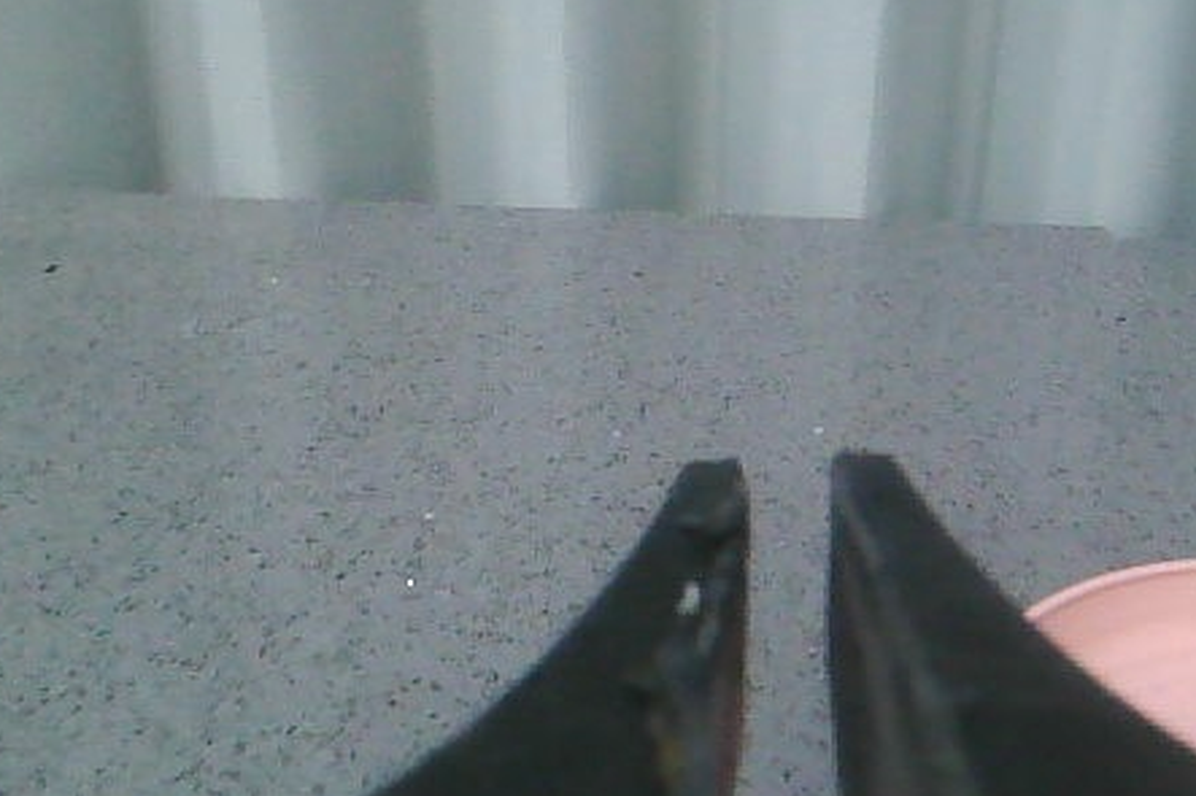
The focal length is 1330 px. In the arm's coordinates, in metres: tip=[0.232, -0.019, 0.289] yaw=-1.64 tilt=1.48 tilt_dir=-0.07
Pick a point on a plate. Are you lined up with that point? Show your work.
Plate: pixel (1186, 657)
Where the gripper would land if lowered vertically: below the image
Gap right in the image ≈ 0.131 m
Gap up in the image ≈ 0.187 m
Image right, in the arm's axes = (cos(yaw), sin(yaw)) = (cos(-1.64), sin(-1.64)) = (-0.069, -0.998)
Image up, in the arm's axes = (-sin(yaw), cos(yaw)) = (0.998, -0.069)
Move = gap right * image right + gap up * image up = 0.131 * (-0.069, -0.998) + 0.187 * (0.998, -0.069) = (0.178, -0.144) m
Target = tip + move = (0.232, -0.019) + (0.178, -0.144) = (0.410, -0.163) m
Distance to move = sqrt(0.178^2 + (-0.144)^2) = 0.229 m
Lined up (within 0.02 m)? 0.229 >= 0.02, so no
